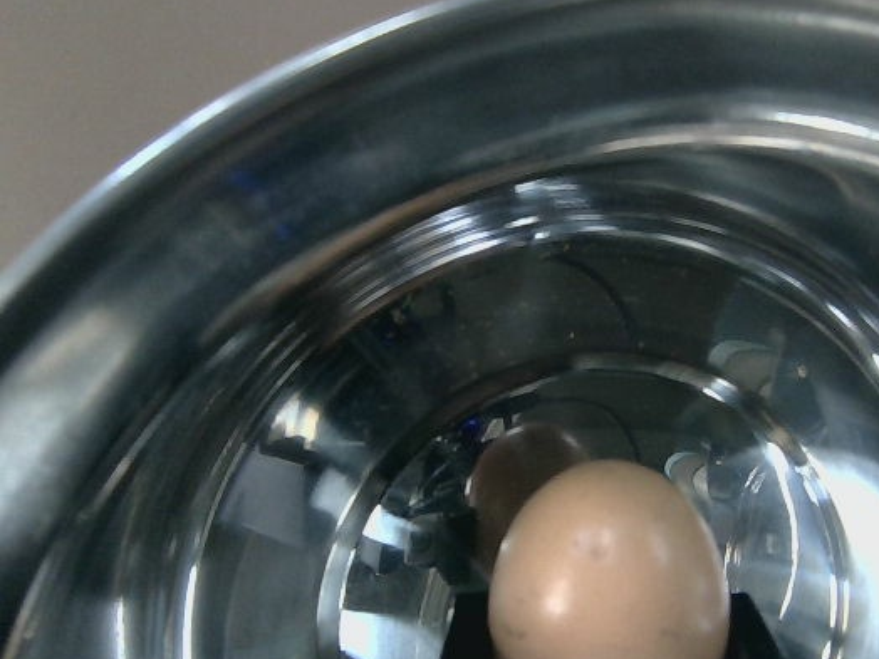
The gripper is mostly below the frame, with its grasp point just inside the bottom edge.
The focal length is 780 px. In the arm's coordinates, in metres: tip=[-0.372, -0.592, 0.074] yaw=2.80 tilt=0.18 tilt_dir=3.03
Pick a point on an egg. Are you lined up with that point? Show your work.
Egg: at (608, 609)
Going straight down, the gripper lands at: (601, 639)
Offset right in the picture ≈ -0.007 m
Offset up in the picture ≈ 0.020 m
Picture right, in the arm's axes = (cos(yaw), sin(yaw)) = (cos(2.80), sin(2.80)) = (-0.942, 0.335)
Picture up, in the arm's axes = (-sin(yaw), cos(yaw)) = (-0.335, -0.942)
Move = offset right × picture right + offset up × picture up = -0.007 × (-0.942, 0.335) + 0.020 × (-0.335, -0.942) = (0.000, -0.021) m
Goal = tip + move = (-0.372, -0.592) + (0.000, -0.021) = (-0.372, -0.613) m
Length of the move = √(0.000² + (-0.021)²) = 0.021 m
Lined up (within 0.02 m)? 0.021 ≥ 0.02, so no
